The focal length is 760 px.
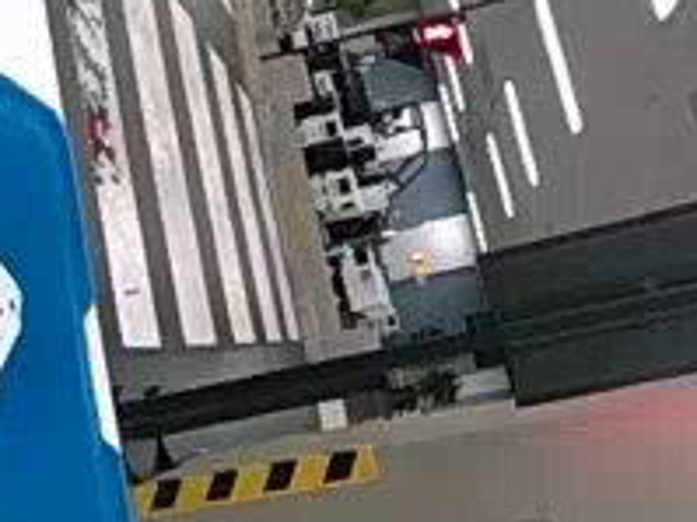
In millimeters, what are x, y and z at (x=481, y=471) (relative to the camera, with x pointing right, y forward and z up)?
(375, 2330, -615)

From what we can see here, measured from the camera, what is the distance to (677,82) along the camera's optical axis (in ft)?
15.211

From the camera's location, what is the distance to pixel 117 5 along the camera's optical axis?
10.866 ft

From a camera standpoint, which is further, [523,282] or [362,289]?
[362,289]

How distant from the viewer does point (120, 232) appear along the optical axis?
2.767 m

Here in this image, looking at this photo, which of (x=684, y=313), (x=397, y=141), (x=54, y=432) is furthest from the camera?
(x=397, y=141)

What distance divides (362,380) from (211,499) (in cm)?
101.1

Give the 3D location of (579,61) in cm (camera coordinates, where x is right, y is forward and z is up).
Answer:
(174.7, 621.2, 155.3)

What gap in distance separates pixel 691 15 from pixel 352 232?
5.816 m

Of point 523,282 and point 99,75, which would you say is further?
point 99,75

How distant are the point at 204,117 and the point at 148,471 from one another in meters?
2.740

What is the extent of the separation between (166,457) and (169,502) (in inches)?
14.47

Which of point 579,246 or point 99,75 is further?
point 99,75

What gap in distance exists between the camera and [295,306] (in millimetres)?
6759

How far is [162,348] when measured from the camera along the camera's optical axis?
3.033 m

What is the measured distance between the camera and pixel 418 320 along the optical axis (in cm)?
986.8

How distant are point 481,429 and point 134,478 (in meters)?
1.103

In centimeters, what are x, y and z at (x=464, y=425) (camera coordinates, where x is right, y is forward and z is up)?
(35.2, 252.0, -52.2)

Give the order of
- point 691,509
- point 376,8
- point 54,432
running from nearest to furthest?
point 54,432 < point 691,509 < point 376,8

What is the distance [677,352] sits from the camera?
1705 mm

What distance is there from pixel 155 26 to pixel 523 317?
2937mm

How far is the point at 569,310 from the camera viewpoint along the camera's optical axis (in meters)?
1.625

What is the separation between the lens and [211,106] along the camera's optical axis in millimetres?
5055
